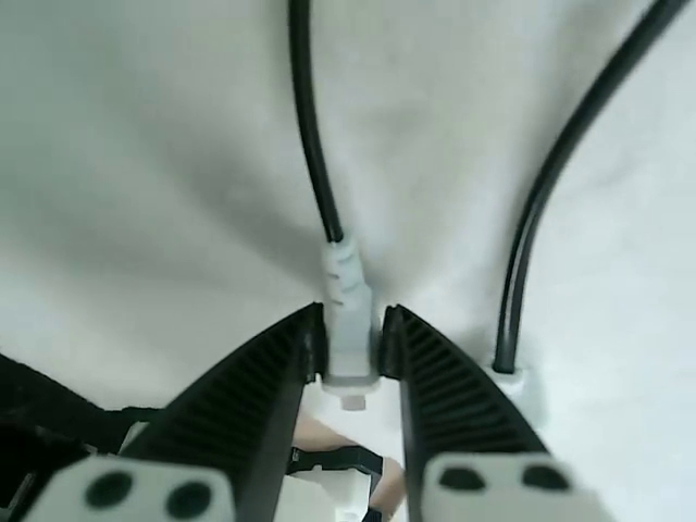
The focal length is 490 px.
Given the spot at column 108, row 500 and the two-prong plug at column 346, row 285, return the one closer to the camera.
a. the spot at column 108, row 500 b. the two-prong plug at column 346, row 285
Answer:
a
